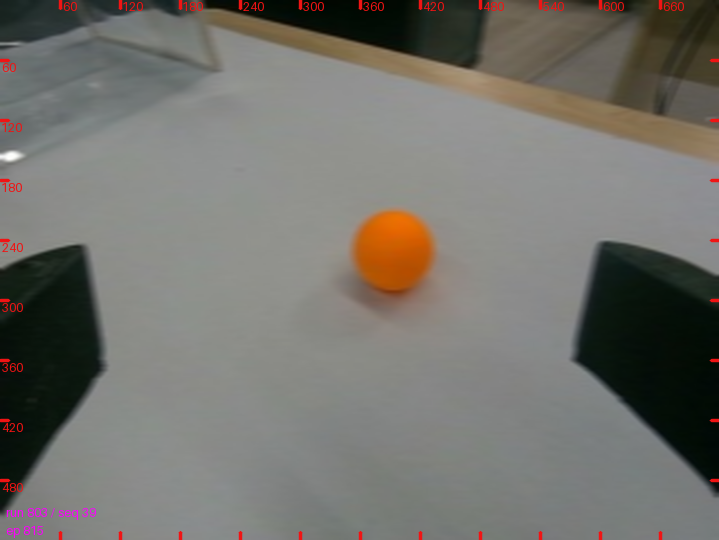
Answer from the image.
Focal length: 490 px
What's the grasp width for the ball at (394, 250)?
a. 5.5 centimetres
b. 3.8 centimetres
b.

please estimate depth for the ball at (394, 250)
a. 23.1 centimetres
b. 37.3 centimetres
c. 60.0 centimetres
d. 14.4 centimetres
a.

